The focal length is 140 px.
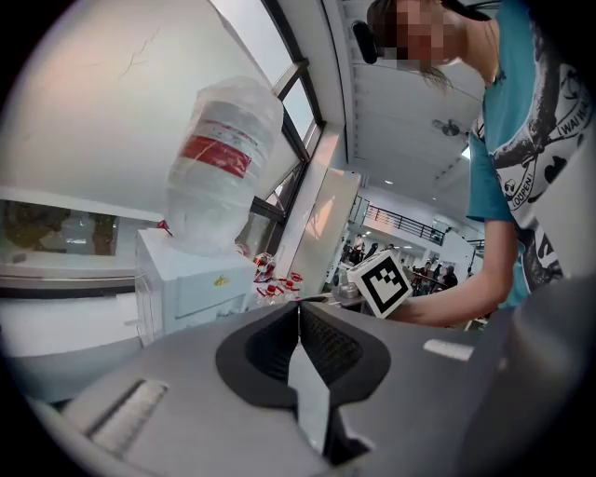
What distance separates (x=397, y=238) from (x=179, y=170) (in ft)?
21.03

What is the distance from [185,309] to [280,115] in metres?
0.55

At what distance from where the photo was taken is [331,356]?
0.228 feet

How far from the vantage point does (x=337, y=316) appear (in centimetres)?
8.2

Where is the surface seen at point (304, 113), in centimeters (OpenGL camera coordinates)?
(6.5, 152.5, -140.4)

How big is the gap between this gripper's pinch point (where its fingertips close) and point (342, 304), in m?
0.07

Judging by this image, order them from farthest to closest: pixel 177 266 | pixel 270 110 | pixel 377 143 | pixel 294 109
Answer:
pixel 377 143, pixel 294 109, pixel 270 110, pixel 177 266

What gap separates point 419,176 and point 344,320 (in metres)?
3.50

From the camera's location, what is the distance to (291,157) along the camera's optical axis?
1523 millimetres

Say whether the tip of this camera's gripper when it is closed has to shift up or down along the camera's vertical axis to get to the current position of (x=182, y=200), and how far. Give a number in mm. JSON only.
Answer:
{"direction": "up", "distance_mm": 130}

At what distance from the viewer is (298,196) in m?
1.71

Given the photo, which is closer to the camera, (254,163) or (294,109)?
(254,163)

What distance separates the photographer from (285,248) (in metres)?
1.69

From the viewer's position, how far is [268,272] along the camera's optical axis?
1338mm

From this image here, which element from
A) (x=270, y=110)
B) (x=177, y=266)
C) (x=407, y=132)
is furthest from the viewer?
(x=407, y=132)

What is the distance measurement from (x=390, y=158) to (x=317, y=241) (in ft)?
7.38

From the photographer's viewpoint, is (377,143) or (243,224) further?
(377,143)

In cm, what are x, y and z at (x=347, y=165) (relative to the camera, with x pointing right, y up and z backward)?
(106.9, 159.1, -284.6)

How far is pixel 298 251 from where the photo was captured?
65.10 inches

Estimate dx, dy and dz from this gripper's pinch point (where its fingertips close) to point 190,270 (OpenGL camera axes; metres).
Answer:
(-0.229, -0.015, -0.129)

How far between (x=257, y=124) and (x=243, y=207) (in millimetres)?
209

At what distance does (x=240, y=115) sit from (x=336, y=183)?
1.49 m

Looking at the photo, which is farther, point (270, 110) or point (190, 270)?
point (270, 110)

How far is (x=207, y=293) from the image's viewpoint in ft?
0.90

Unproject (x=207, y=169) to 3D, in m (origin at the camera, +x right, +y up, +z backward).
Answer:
(-0.191, 0.141, -0.245)

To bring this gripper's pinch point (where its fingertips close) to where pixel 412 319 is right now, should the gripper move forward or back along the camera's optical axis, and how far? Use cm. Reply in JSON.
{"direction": "forward", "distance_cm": 4.2}

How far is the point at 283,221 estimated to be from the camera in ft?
5.66
